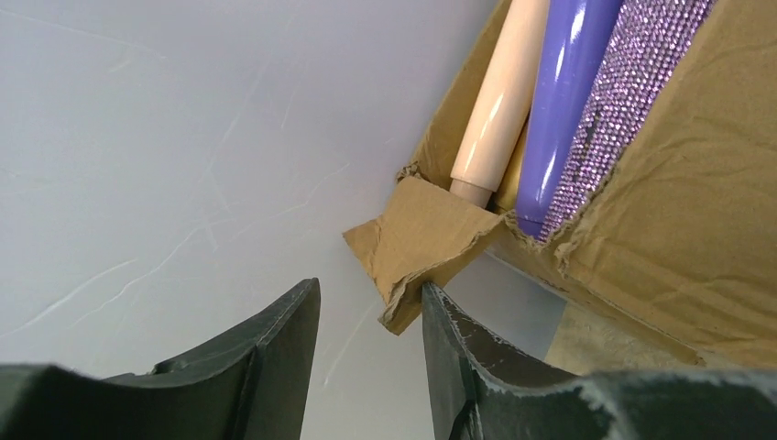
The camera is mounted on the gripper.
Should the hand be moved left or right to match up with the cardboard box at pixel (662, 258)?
right
